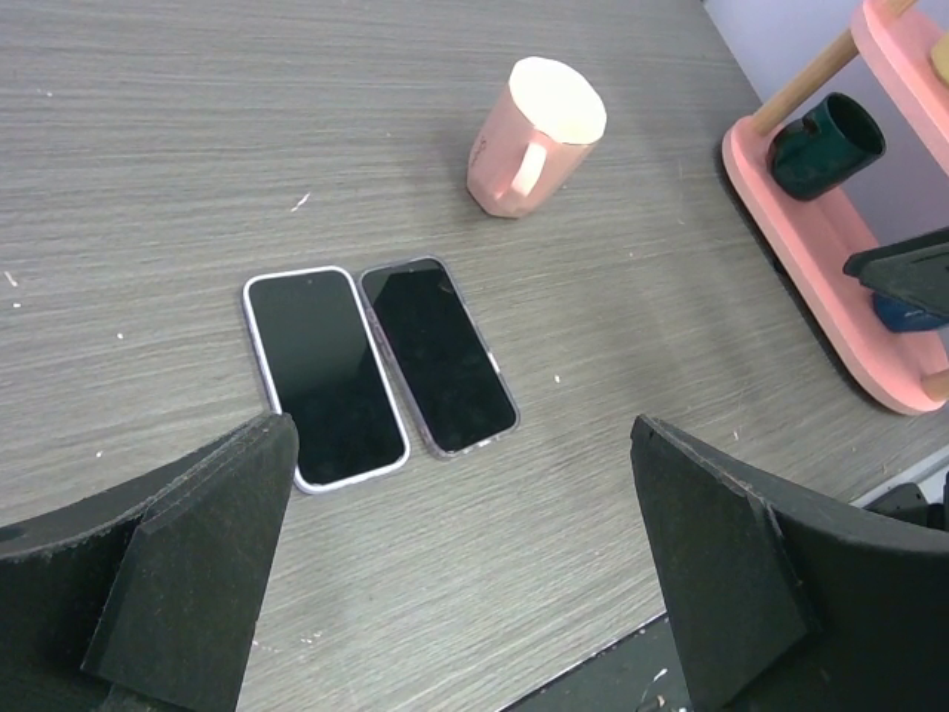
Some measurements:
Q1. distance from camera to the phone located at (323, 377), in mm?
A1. 375 mm

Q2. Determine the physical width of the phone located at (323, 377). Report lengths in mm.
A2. 76 mm

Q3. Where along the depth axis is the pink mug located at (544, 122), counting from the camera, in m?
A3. 0.41 m

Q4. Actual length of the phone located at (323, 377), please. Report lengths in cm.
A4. 15 cm

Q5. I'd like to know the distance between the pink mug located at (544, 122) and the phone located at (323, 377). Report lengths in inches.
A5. 9 in

